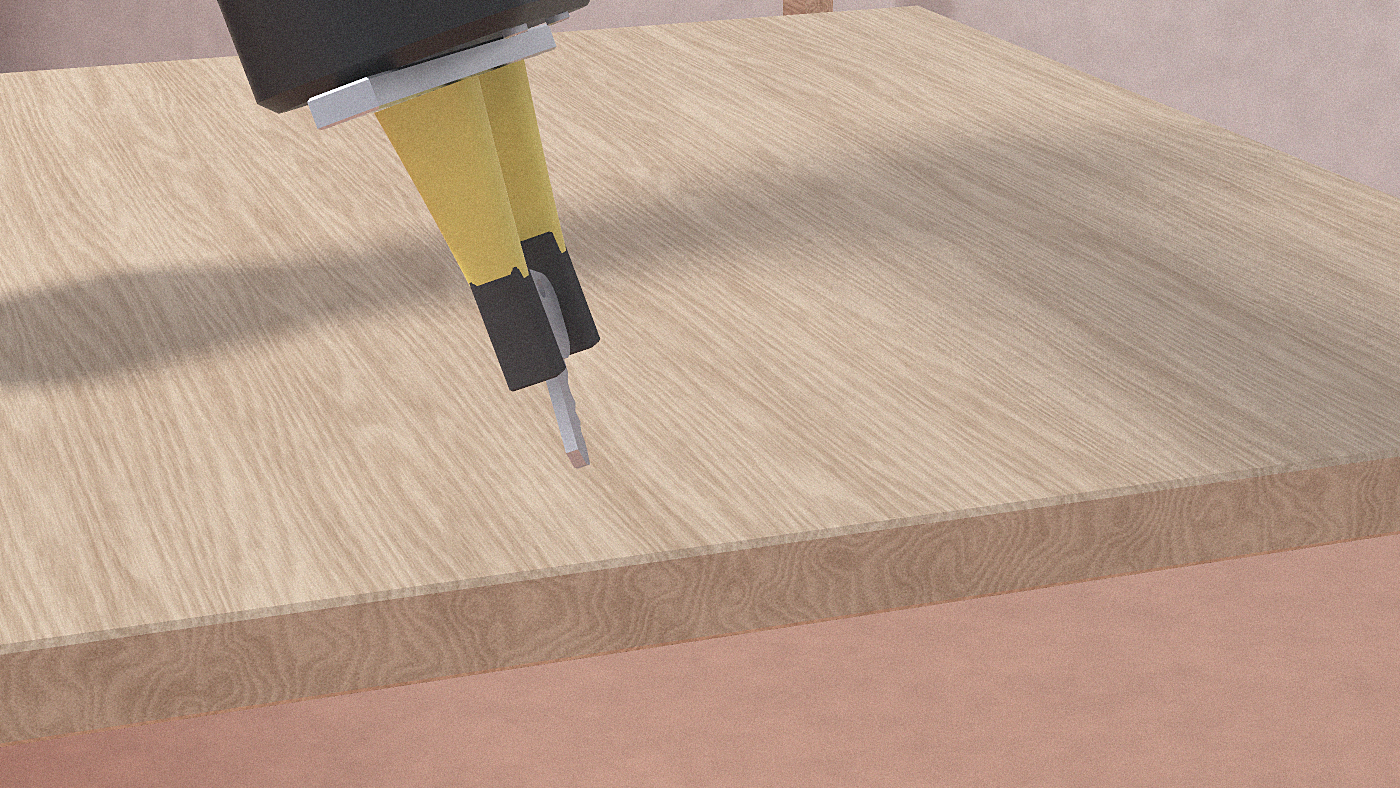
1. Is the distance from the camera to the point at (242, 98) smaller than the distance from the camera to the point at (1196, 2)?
yes
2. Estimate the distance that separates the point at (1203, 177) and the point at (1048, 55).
2.99 metres
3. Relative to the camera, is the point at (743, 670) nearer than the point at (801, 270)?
no
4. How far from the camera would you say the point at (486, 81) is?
0.54 metres
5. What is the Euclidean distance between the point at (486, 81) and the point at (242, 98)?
0.82 metres
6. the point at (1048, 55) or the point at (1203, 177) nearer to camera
the point at (1203, 177)
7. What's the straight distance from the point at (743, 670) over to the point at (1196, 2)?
1.73 metres
